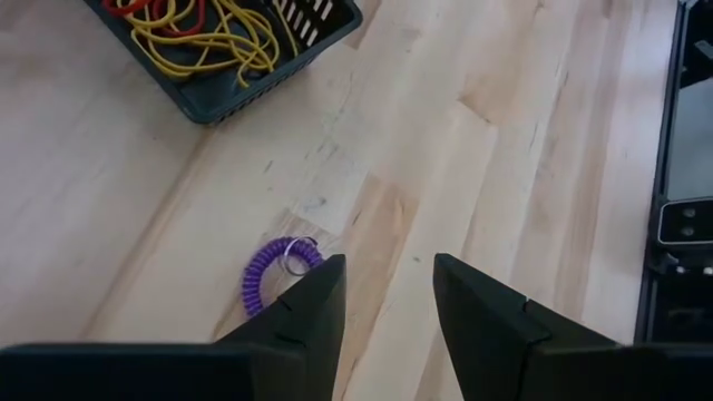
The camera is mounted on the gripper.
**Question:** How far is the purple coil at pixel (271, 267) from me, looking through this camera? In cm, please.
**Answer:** 21.1cm

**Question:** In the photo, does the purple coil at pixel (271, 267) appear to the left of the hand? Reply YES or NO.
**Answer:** YES

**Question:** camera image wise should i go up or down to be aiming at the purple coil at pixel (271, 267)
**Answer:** Down

